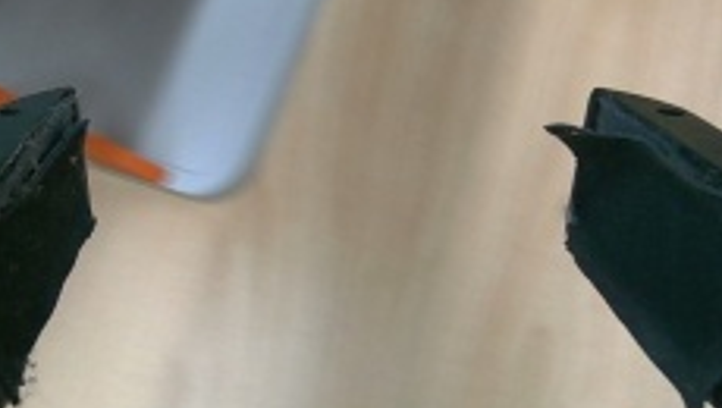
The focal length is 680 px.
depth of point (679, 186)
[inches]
3.3 inches.
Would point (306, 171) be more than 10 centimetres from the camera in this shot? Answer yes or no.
Yes.
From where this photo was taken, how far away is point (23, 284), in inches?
3.0 inches.
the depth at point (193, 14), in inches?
12.2 inches.
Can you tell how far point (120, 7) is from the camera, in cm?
31.8 centimetres.
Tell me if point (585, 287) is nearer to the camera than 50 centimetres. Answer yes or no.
Yes.
